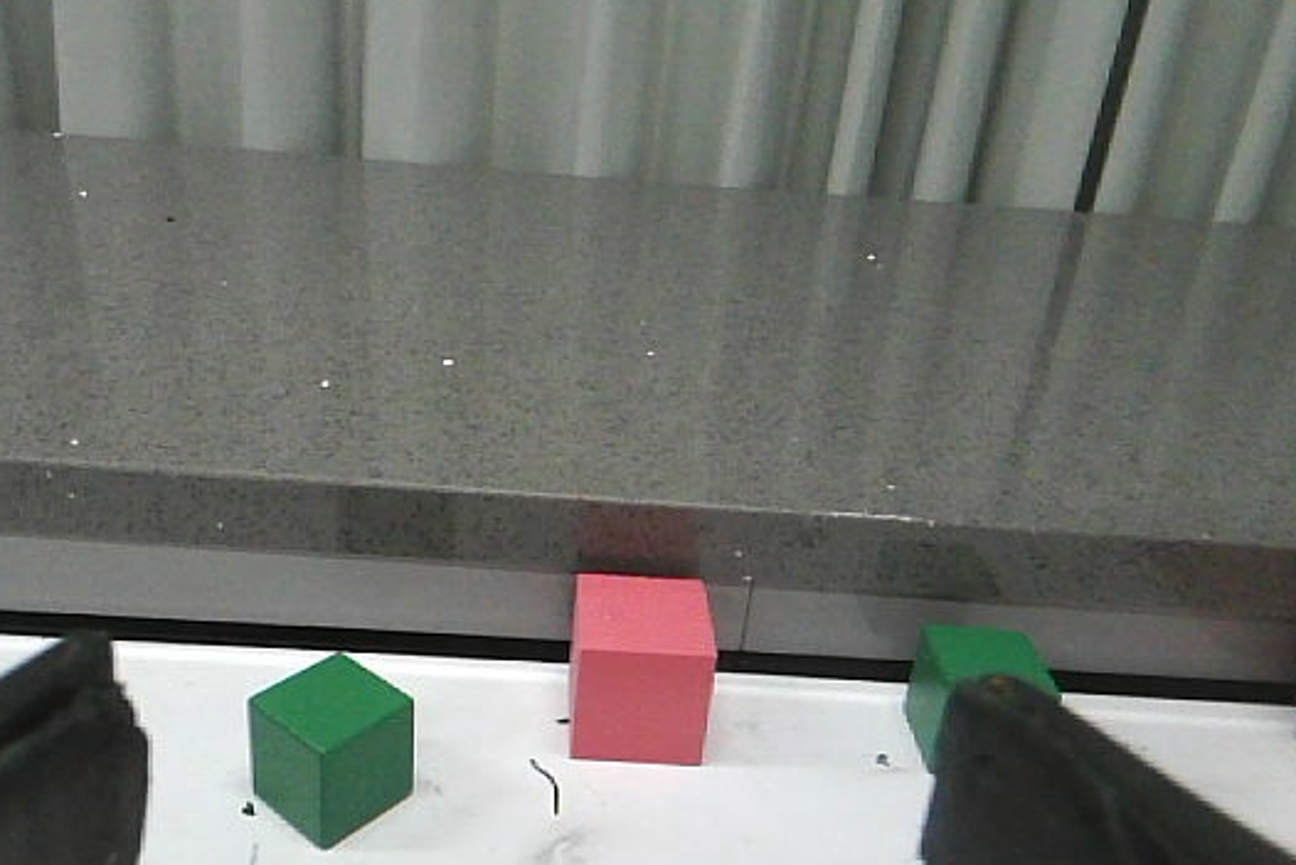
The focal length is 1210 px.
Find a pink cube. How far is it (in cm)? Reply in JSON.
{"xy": [641, 678], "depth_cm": 51.6}
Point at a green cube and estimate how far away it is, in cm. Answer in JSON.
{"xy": [328, 728], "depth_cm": 47.2}
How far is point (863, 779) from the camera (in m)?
0.540
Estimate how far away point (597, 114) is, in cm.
109.7
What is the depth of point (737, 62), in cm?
108.2
